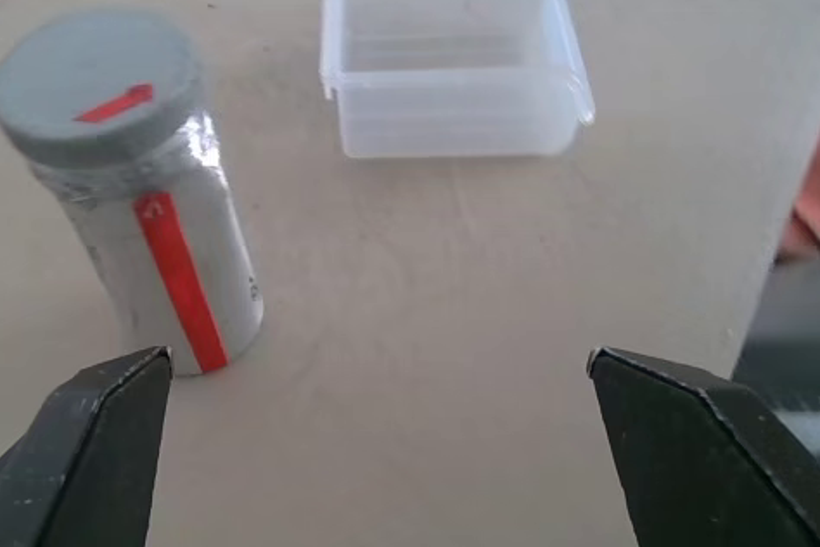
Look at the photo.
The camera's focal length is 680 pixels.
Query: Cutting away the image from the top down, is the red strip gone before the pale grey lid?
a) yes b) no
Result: b) no
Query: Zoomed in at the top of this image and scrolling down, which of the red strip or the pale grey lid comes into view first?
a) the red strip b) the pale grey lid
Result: b) the pale grey lid
